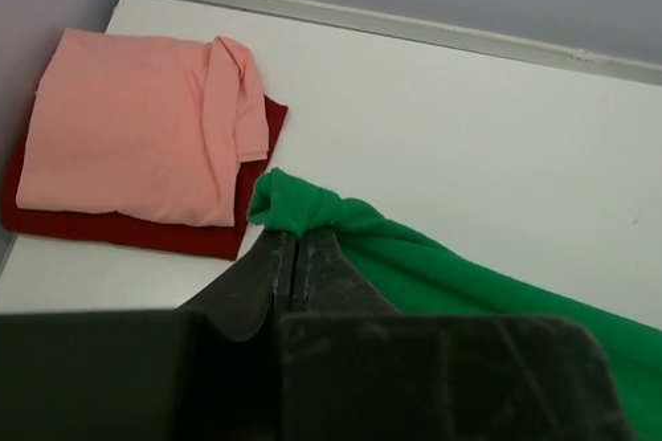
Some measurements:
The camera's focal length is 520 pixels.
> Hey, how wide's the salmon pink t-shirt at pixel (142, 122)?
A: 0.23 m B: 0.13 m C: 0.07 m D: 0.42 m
A
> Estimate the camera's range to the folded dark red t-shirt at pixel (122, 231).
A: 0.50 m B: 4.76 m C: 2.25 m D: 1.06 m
A
